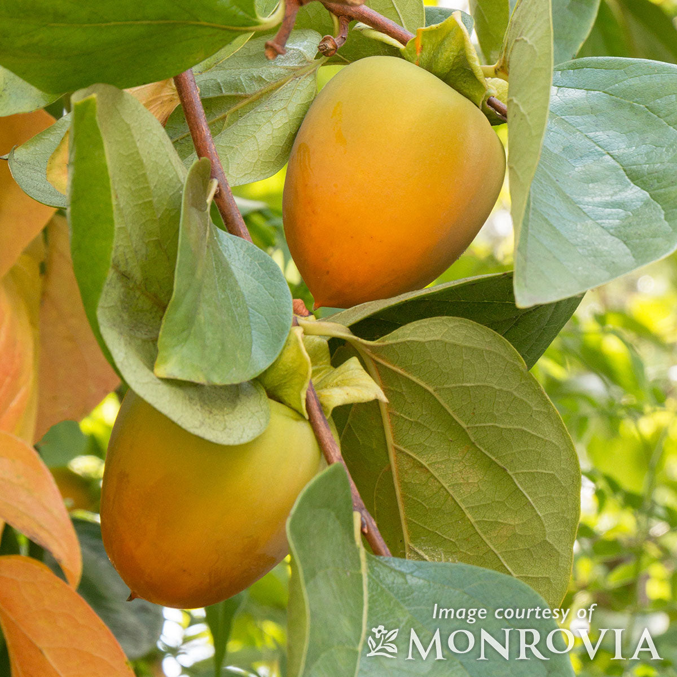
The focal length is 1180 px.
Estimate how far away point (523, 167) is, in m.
0.30
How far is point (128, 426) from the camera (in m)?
0.34
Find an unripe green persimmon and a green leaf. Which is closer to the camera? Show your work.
Unripe green persimmon: pixel (386, 182), depth ≈ 35.2 cm
Green leaf: pixel (139, 258), depth ≈ 31.7 cm
Comparison: 31.7 < 35.2
Answer: green leaf
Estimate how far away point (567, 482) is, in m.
0.37
